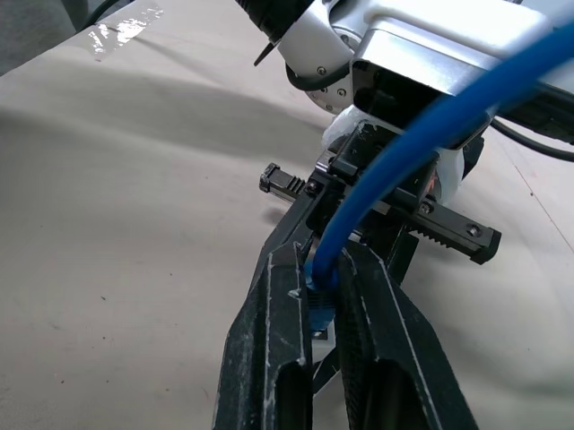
sensor-to-spot at (264, 82) distance (cm) = 28.8
the spot at (108, 403) z-depth (cm) = 11.0
the spot at (363, 344) depth from viewpoint (cm) = 6.1
camera depth of the spot at (158, 133) (cm) = 21.2
camera depth of the spot at (29, 329) (cm) = 12.0
the spot at (245, 100) farther than the spot at (282, 183) by (cm) = 9.5
